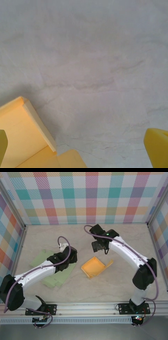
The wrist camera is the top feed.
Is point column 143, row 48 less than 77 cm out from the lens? Yes
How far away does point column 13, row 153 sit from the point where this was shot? Estimated at 24.6 cm.
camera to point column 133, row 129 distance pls That's 33.2 cm.
